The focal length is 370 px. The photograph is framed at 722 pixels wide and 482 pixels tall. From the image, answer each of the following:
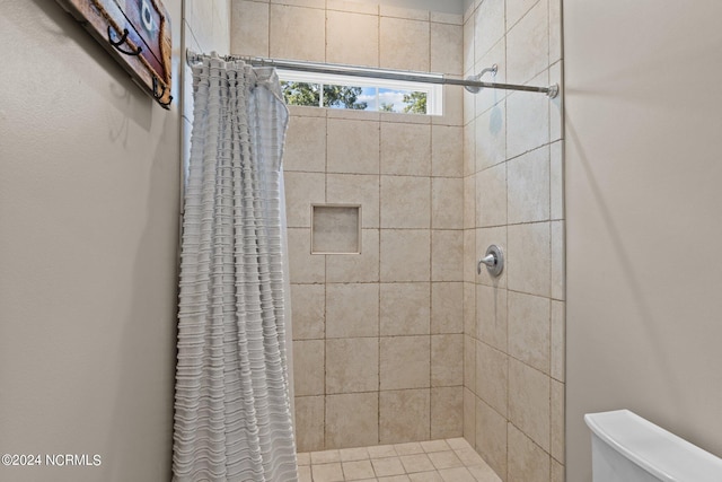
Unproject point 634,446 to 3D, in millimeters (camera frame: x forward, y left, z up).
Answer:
(939, -697, -523)

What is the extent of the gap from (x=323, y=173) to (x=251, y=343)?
4.34 feet

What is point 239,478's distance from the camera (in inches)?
42.3

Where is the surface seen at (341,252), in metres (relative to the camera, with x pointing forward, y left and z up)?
(2.30, 0.12, -0.07)

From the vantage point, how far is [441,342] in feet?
7.68

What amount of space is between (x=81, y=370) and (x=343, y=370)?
68.0 inches

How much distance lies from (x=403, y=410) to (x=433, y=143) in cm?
169

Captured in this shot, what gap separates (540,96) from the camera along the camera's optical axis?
1.64 meters

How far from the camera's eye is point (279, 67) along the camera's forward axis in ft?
4.30

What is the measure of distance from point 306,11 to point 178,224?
1714mm

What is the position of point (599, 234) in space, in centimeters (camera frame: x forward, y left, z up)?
(131, -85, 2)

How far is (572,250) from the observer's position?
1.44 meters

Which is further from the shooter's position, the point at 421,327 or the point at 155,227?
the point at 421,327

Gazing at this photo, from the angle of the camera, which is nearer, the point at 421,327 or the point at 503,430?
the point at 503,430

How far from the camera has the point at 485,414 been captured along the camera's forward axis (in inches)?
82.0

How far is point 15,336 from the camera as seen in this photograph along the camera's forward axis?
1.59ft

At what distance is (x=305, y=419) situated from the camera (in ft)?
7.20

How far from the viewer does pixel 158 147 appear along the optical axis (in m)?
1.03

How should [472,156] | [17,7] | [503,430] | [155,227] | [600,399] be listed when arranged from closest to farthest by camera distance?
[17,7]
[155,227]
[600,399]
[503,430]
[472,156]

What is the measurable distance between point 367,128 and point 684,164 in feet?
5.26

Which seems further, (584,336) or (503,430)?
(503,430)

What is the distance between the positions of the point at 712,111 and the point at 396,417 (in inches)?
81.4

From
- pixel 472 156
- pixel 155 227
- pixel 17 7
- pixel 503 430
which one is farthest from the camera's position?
pixel 472 156
